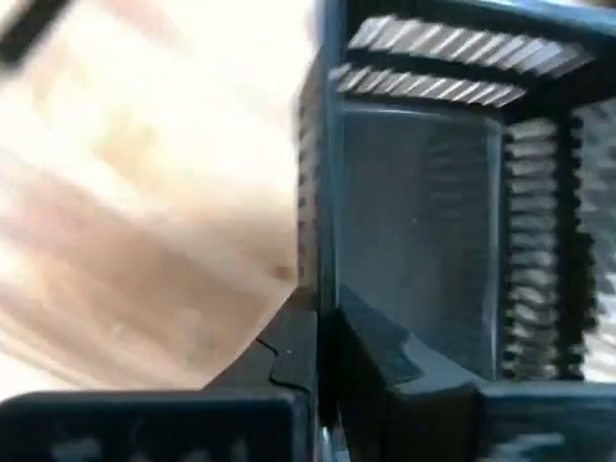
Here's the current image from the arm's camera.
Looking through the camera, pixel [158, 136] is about 161mm away.
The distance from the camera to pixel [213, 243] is 171mm.
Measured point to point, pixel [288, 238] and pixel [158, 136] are 68mm apart.
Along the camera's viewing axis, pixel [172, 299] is 165mm out.
